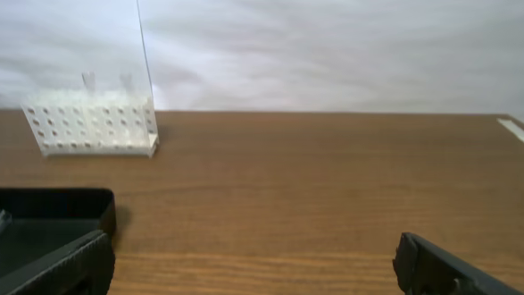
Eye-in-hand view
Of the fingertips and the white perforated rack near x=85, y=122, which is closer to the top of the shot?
The white perforated rack near x=85, y=122.

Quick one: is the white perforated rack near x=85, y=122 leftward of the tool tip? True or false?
True.

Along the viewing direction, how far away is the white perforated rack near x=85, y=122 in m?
0.439

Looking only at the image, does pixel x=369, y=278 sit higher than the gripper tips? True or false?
False.

